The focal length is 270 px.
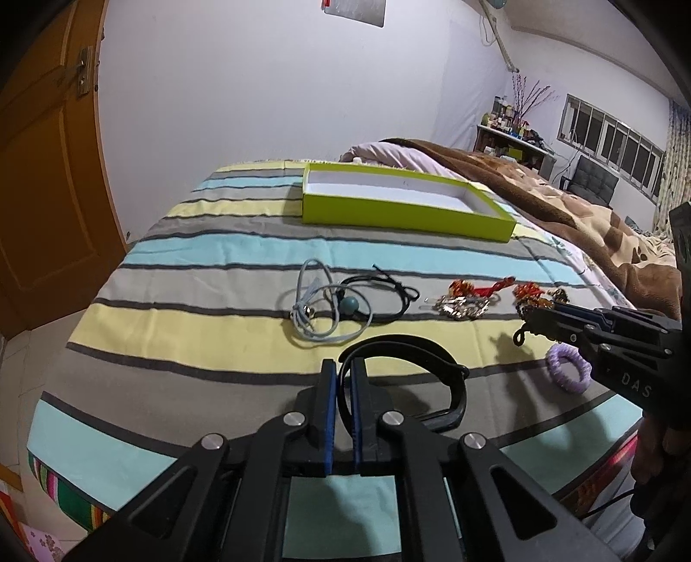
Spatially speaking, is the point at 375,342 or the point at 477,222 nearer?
the point at 375,342

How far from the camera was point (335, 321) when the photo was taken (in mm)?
177

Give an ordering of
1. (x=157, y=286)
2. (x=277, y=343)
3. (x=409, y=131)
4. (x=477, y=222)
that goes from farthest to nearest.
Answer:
(x=409, y=131) → (x=477, y=222) → (x=157, y=286) → (x=277, y=343)

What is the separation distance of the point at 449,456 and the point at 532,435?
11.4 centimetres

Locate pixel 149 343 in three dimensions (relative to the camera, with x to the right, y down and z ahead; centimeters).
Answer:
(-13.0, 3.1, 14.4)

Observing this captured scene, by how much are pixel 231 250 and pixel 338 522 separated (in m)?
0.226

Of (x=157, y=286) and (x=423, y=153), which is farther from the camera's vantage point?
(x=423, y=153)

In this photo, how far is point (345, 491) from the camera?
0.098 m

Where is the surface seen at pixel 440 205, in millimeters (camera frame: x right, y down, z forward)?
(150, -140, 367)

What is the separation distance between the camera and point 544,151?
1.470 meters

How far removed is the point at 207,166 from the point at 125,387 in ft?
4.073

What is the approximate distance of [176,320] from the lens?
6.39 inches

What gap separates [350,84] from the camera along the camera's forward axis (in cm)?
111.8

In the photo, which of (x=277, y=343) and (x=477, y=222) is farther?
(x=477, y=222)

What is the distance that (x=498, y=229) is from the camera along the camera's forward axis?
294 millimetres

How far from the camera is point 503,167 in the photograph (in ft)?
2.840

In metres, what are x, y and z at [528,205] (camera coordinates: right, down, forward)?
(0.559, -0.272, 0.616)

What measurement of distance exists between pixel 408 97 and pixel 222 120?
1184 mm

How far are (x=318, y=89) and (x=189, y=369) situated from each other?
1.447 meters

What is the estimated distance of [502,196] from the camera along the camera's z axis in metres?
0.648

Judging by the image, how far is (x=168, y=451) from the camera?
0.097 m

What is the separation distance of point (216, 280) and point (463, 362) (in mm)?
196

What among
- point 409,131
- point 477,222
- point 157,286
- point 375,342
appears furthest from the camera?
point 409,131
